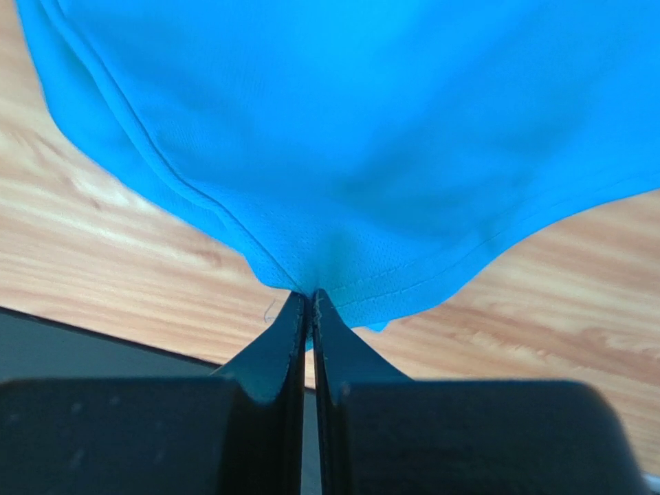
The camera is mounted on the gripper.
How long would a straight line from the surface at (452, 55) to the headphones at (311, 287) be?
No headphones in view, so I can't say.
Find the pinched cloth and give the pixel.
(365, 155)
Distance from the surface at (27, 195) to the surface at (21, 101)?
0.042 metres
